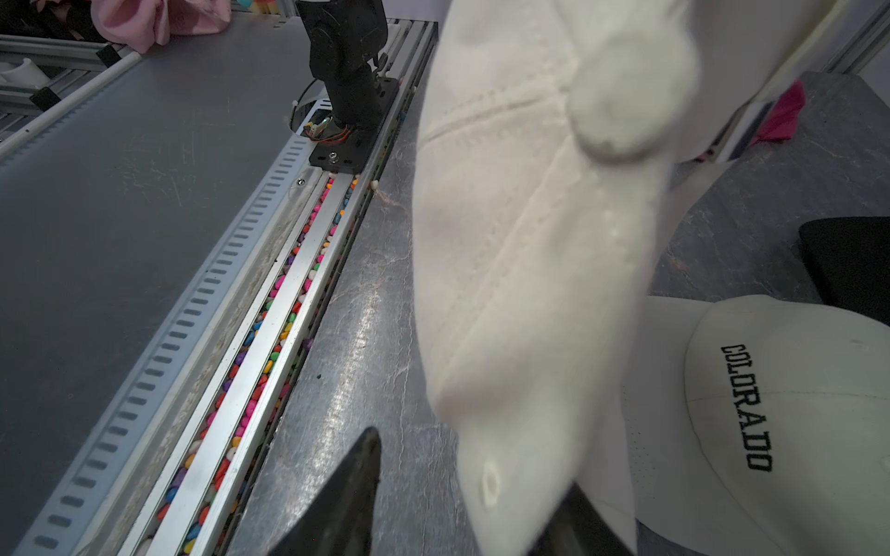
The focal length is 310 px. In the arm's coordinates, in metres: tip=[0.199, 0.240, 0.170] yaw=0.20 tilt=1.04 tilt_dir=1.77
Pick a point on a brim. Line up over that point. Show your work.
Brim: at (663, 483)
Where the gripper would land: (449, 471)
Gap right in the image ≈ 0.155 m
Gap up in the image ≈ -0.007 m
Image right, in the arm's axes = (cos(yaw), sin(yaw)) = (cos(0.20), sin(0.20)) = (0.980, 0.199)
Image up, in the arm's axes = (-sin(yaw), cos(yaw)) = (-0.199, 0.980)
Move = gap right * image right + gap up * image up = 0.155 * (0.980, 0.199) + (-0.007) * (-0.199, 0.980) = (0.153, 0.024) m
Target = tip + move = (0.199, 0.240) + (0.153, 0.024) = (0.352, 0.264) m
Distance to move = sqrt(0.153^2 + 0.024^2) = 0.155 m
Lined up before the move (within 0.02 m)? 0.155 >= 0.02, so no
